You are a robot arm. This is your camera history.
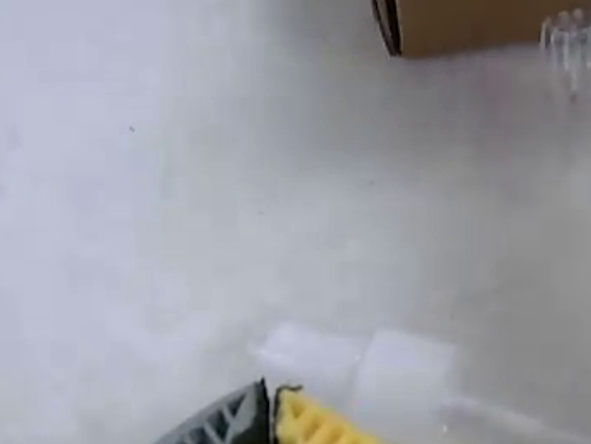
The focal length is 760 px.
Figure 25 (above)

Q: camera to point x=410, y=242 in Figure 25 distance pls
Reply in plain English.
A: Its depth is about 177mm.
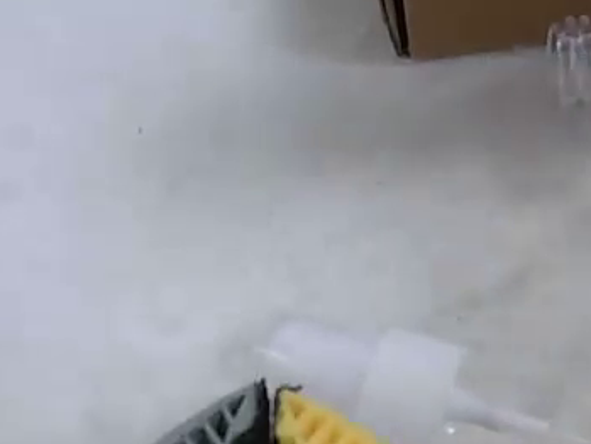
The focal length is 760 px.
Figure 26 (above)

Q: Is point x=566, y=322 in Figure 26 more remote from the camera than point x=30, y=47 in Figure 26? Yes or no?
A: no
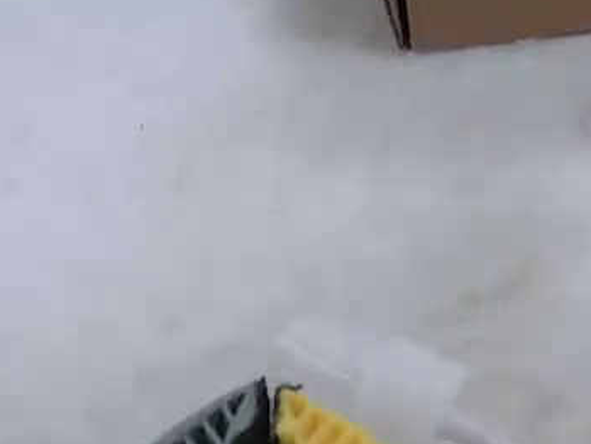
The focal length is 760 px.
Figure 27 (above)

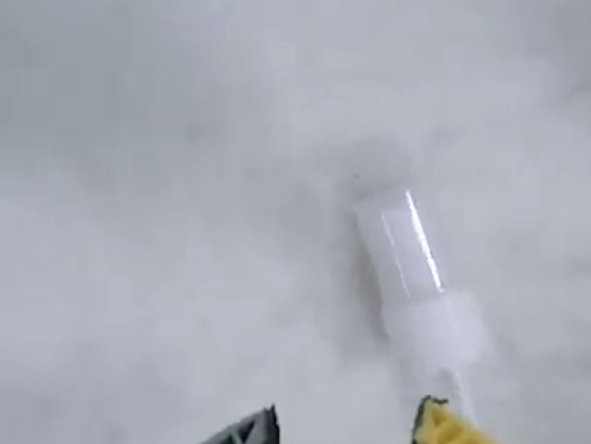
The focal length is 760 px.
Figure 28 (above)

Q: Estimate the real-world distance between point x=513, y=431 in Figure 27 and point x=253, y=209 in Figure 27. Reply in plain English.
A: Roughly 82mm in a straight line.
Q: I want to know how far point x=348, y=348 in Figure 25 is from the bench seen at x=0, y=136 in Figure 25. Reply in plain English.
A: Roughly 120mm in a straight line.
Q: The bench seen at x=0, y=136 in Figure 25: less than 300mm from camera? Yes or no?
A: yes
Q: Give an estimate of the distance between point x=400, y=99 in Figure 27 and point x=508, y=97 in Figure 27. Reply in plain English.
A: Somewhere around 27mm.
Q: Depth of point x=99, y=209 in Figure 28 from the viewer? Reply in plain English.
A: That's 179mm.
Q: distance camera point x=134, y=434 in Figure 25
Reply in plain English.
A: Roughly 167mm from the viewpoint.
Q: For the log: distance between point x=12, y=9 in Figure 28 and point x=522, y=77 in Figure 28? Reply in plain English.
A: roughly 117mm
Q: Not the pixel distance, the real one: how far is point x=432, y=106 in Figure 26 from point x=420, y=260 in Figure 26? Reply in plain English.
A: Somewhere around 44mm.
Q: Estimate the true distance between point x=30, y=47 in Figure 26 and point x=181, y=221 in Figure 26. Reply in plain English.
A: Around 84mm.
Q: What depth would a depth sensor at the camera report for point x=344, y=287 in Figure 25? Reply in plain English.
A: It's roughly 175mm from the lens.
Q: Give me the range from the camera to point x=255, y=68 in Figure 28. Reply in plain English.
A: About 180mm.
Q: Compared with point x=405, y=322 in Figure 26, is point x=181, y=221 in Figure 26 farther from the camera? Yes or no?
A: yes
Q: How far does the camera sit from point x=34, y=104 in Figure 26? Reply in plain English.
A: 225mm, roughly.
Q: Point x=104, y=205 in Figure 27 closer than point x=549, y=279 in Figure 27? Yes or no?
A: no
